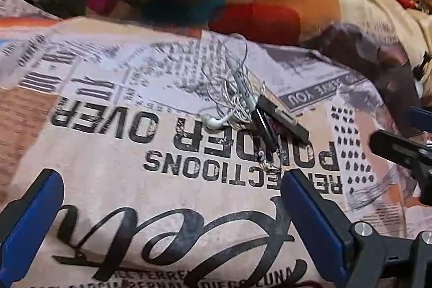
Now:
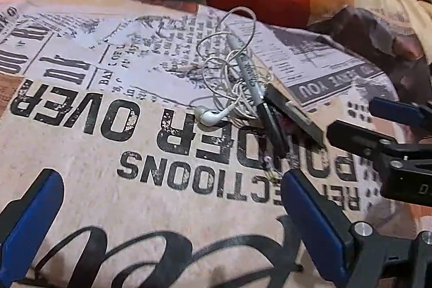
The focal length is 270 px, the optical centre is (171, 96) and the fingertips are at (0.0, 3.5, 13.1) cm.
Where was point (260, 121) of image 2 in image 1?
[254, 124]
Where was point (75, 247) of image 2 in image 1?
[112, 224]
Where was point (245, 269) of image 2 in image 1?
[246, 237]
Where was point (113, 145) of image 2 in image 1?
[139, 146]
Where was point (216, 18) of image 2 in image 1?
[217, 42]
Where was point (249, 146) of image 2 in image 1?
[246, 144]
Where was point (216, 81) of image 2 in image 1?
[218, 94]
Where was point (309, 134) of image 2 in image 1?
[295, 134]
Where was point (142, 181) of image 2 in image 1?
[163, 172]
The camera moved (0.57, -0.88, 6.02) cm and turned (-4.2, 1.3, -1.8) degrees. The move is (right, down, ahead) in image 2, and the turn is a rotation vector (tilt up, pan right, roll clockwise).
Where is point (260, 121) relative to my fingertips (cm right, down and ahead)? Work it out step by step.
Match in image 1: (254, 124)
Lens distortion: too large to triangulate
Depth ≈ 23.0 cm
Right of the camera ≈ 7.8 cm
Down from the camera ≈ 2.2 cm
Offset = (right, down, depth) - fingertips = (7.8, 2.2, 23.0) - (0.0, 3.5, 13.1) = (7.8, -1.3, 9.9) cm
Between the fingers? no
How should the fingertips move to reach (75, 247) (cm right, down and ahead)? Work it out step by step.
Match in image 1: (112, 224)
Lens distortion: too large to triangulate
Depth ≈ 14.8 cm
Right of the camera ≈ -6.3 cm
Down from the camera ≈ 9.9 cm
Offset = (right, down, depth) - fingertips = (-6.3, 9.9, 14.8) - (0.0, 3.5, 13.1) = (-6.3, 6.4, 1.7) cm
Between the fingers? no
